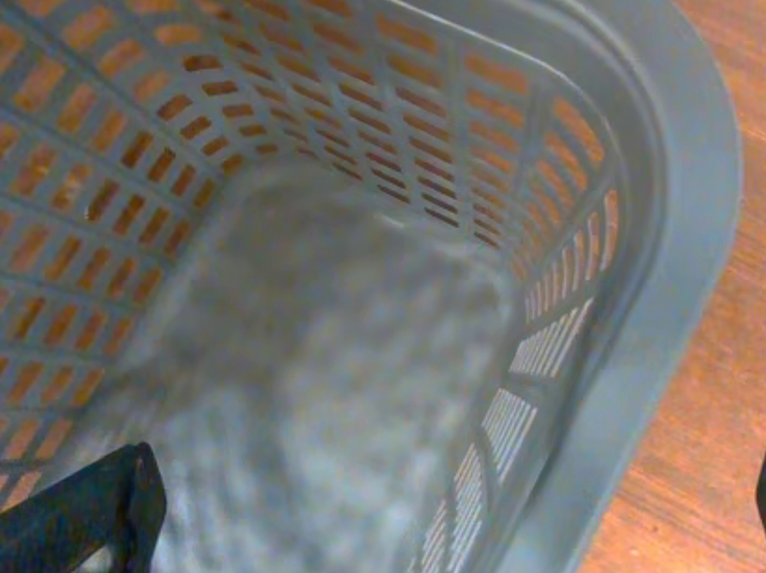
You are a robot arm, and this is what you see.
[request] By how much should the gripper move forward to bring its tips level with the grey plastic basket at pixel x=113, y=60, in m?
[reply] about 0.239 metres
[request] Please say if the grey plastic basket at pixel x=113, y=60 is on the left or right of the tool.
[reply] left
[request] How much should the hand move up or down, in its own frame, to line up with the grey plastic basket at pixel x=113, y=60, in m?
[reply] 0.029 metres up
